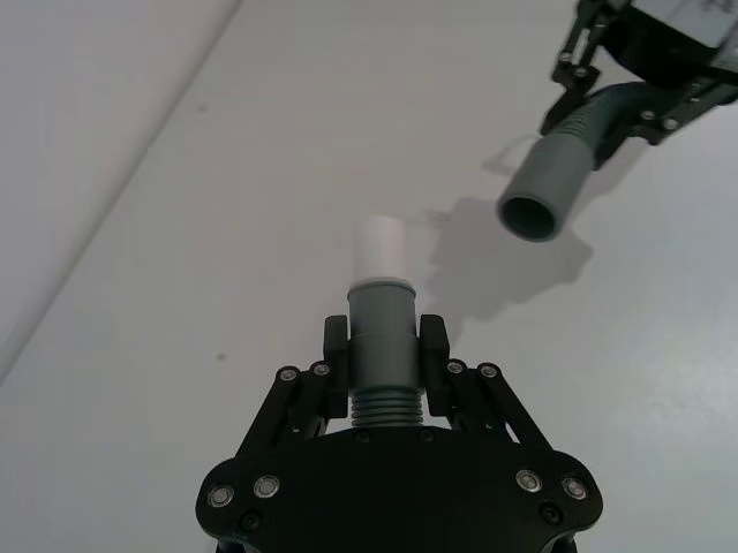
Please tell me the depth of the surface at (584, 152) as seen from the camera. The camera is 0.196 metres from the surface at (584, 152).
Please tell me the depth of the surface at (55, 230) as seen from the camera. The camera is 0.387 metres from the surface at (55, 230).
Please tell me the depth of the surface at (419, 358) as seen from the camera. The camera is 0.162 metres from the surface at (419, 358).
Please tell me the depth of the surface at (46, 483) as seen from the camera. The camera is 0.274 metres from the surface at (46, 483).
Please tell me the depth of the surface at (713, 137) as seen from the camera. The camera is 0.324 metres from the surface at (713, 137).
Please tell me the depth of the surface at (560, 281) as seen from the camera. The camera is 0.298 metres from the surface at (560, 281).
